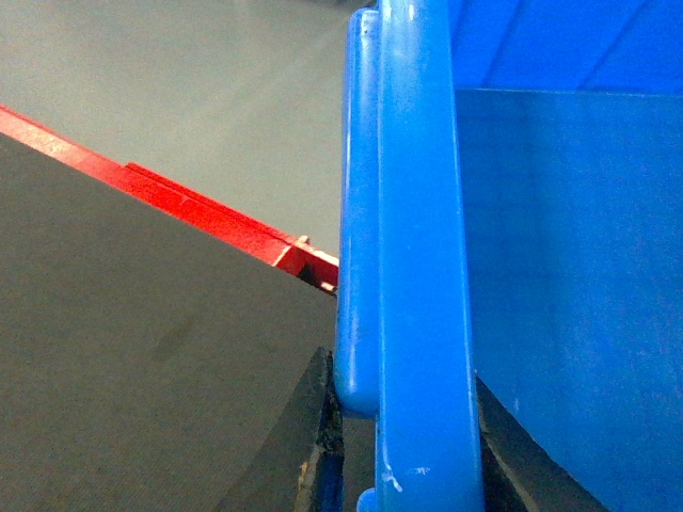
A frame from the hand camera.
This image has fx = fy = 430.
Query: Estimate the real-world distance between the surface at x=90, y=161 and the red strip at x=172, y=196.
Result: about 123 mm
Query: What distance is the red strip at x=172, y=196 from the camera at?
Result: about 457 mm
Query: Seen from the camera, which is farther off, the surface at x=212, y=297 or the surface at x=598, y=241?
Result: the surface at x=212, y=297
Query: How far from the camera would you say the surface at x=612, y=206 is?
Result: about 256 mm
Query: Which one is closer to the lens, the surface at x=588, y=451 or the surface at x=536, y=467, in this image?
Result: the surface at x=536, y=467
